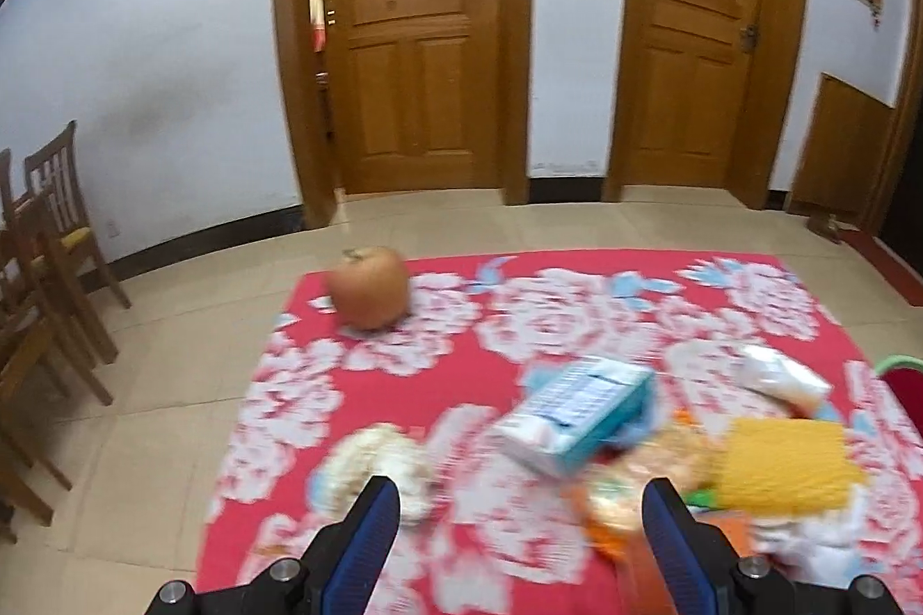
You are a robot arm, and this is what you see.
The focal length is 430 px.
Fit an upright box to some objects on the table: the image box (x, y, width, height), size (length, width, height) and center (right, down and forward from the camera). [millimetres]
- blue and white box: [495, 357, 160, 121]; [90, 53, 35]; [67, 63, 237] mm

